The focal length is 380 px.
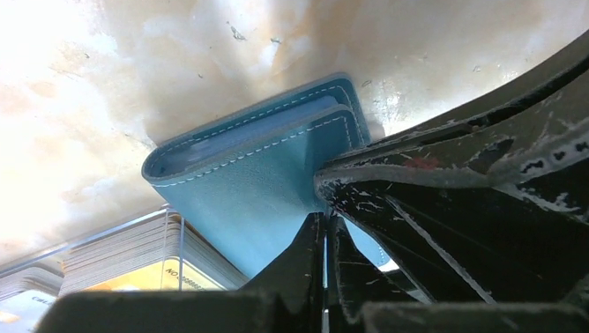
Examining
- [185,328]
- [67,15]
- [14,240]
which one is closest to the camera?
[185,328]

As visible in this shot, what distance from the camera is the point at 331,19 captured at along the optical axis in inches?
4.50

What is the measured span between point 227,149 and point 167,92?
0.026 m

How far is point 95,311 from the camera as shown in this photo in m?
0.033

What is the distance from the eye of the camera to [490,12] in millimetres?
119

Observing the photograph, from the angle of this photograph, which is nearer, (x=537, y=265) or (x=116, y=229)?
(x=537, y=265)

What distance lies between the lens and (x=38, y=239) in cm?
16.8

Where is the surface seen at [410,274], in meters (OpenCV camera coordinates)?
(0.035, 0.033, 0.112)

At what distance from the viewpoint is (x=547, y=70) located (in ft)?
0.243

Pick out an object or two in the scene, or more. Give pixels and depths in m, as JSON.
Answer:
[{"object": "card holder", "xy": [249, 173], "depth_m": 0.134}]

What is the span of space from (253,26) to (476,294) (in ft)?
0.313

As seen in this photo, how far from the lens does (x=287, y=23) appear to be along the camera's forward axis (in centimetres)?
11.4

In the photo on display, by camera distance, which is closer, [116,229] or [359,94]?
[359,94]

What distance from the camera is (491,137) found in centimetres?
7.0

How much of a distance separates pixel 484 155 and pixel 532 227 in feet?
0.074

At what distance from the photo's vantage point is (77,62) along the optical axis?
0.375 ft

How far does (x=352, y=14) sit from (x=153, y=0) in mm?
55

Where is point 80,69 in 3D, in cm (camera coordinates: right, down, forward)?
(-6.2, -2.8, 11.6)
